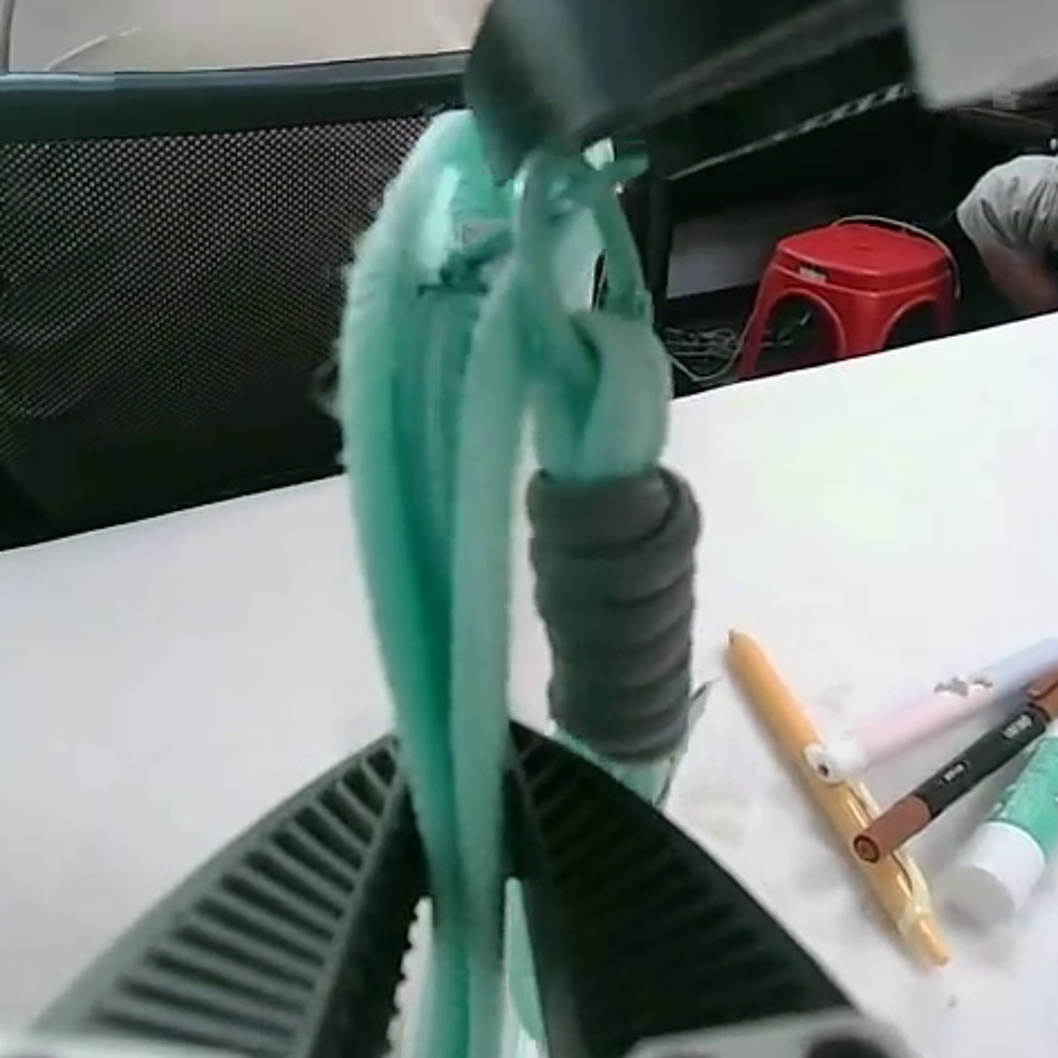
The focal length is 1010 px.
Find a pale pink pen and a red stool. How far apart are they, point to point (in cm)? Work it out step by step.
Pale pink pen: at (846, 756), depth ≈ 31.9 cm
Red stool: at (864, 274), depth ≈ 178.5 cm
Difference across the image ≈ 74.4 cm
Depth difference = 178.5 - 31.9 = 146.6 cm
Total distance = sqrt(difference across the image^2 + depth difference^2) = sqrt(74.4^2 + 146.6^2) = 164.4 cm
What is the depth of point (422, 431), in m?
0.11
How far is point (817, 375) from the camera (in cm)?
60.0
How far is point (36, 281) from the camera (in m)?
0.56
